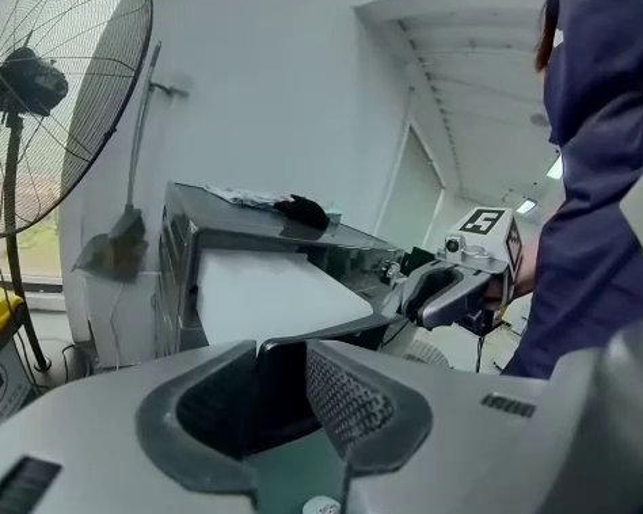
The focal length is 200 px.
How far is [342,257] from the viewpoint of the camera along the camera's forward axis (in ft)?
1.24

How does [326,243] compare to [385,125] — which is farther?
[385,125]

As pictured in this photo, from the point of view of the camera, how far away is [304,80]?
952 millimetres

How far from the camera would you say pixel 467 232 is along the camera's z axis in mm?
256

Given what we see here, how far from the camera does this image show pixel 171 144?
2.022 ft

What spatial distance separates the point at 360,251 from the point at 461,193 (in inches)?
238.10

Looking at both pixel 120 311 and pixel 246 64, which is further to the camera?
pixel 246 64

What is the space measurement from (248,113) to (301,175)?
1.666ft

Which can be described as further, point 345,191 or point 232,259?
point 345,191

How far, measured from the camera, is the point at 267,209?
19.88 inches

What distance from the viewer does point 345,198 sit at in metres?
1.70

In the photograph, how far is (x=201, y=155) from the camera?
73.4 cm

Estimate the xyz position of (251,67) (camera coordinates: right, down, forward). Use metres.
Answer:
(-0.293, -0.909, 0.707)

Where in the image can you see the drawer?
(262, 290)

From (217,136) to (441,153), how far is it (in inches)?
159.09

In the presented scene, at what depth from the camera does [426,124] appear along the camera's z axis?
248.9 cm

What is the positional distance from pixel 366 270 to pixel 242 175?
810mm

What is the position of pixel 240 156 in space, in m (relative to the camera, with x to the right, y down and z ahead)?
(-0.384, -0.496, 0.881)
